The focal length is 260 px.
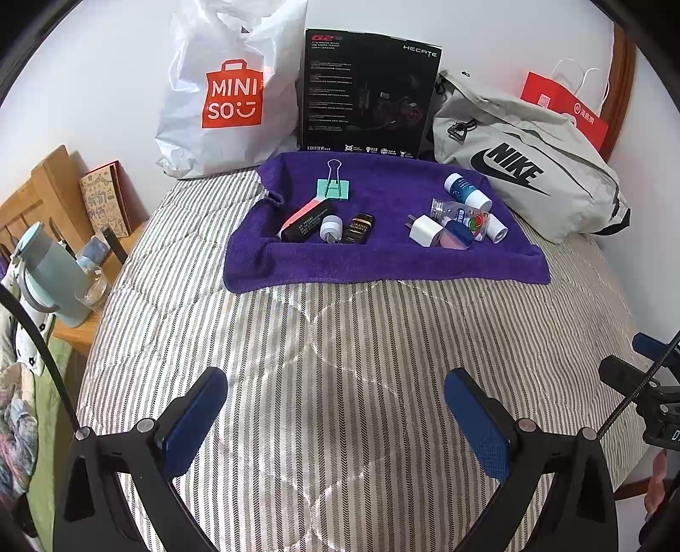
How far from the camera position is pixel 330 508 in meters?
0.139

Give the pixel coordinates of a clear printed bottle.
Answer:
(466, 215)

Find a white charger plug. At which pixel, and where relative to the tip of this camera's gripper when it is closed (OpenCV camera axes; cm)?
(425, 230), offset (9.8, -10.5, 13.9)

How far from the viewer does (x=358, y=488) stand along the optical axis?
0.149m

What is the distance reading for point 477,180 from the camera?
356mm

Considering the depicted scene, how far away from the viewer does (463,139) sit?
34.8 centimetres

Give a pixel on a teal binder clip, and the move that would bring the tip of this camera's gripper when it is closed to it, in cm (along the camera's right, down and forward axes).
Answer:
(334, 187), offset (-0.2, -17.5, 19.1)

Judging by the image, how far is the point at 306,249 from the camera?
230 mm

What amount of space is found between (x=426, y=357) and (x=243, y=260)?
181mm

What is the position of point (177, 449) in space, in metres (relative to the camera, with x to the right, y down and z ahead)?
(-0.050, 0.049, 0.061)

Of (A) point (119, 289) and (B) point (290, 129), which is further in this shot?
(B) point (290, 129)

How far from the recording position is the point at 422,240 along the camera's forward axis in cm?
27.9

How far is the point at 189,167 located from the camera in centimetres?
33.5

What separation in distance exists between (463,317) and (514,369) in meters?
0.077

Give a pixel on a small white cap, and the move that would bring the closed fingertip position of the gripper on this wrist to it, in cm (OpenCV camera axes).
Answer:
(330, 228), offset (-0.5, -10.3, 13.4)

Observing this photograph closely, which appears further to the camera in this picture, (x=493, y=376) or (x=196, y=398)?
(x=493, y=376)

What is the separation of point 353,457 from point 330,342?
0.098m

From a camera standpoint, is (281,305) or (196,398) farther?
(281,305)

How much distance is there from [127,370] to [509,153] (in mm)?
576

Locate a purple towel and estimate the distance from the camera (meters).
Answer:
[383, 263], 0.242 meters

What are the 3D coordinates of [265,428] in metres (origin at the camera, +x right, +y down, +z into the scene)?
(-0.053, 0.100, 0.172)

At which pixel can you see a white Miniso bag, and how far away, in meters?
(225,94), 0.249 meters

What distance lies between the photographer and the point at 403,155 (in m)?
0.416
